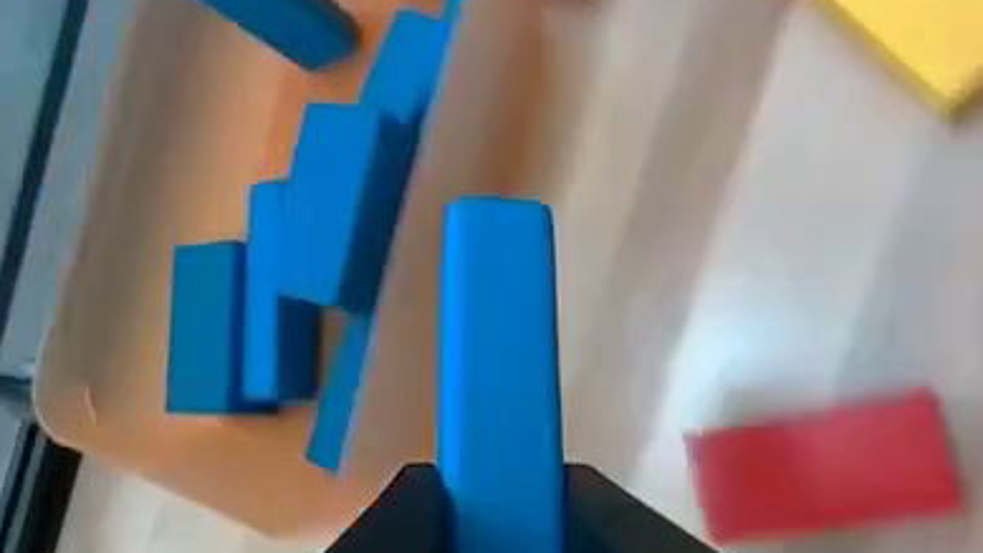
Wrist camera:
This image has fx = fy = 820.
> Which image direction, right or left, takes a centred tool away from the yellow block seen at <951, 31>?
left
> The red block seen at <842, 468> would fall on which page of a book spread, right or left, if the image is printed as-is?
right
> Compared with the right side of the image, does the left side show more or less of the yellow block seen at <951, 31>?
less
